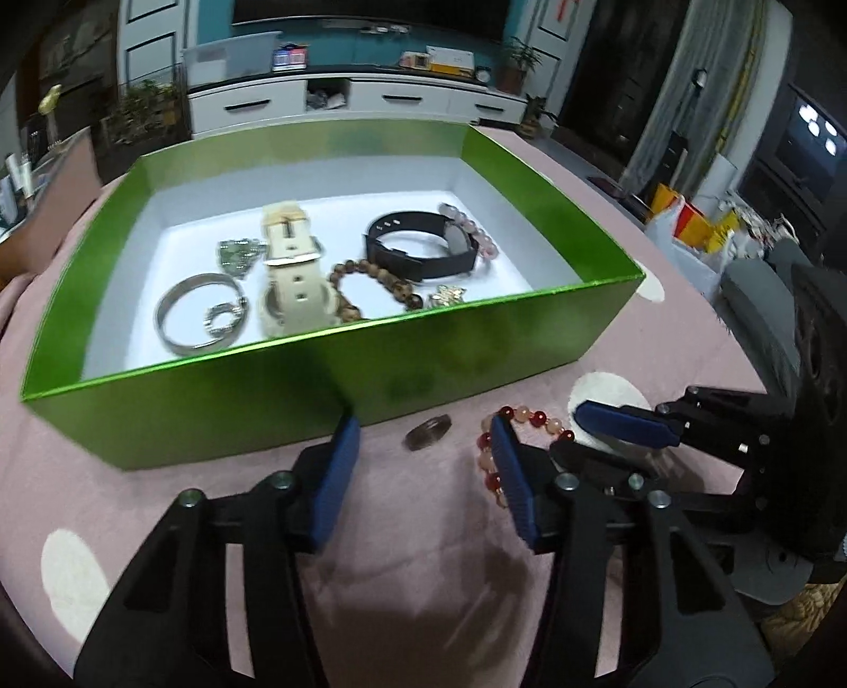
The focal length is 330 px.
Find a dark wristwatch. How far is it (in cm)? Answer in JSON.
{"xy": [404, 266], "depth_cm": 19.6}
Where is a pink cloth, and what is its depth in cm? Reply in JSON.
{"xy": [424, 588], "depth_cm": 10.1}
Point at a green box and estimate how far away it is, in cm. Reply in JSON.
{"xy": [275, 392], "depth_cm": 9.2}
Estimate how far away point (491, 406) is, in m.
0.160
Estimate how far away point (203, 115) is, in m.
1.023
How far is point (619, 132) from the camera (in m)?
1.870
